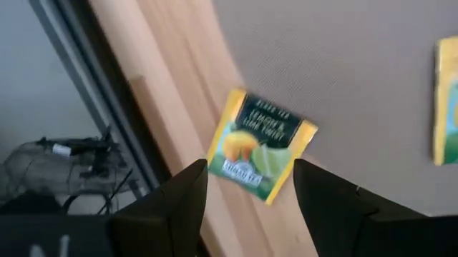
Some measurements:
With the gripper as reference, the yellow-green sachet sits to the right.
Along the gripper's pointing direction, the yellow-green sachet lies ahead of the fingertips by 6.5 centimeters.
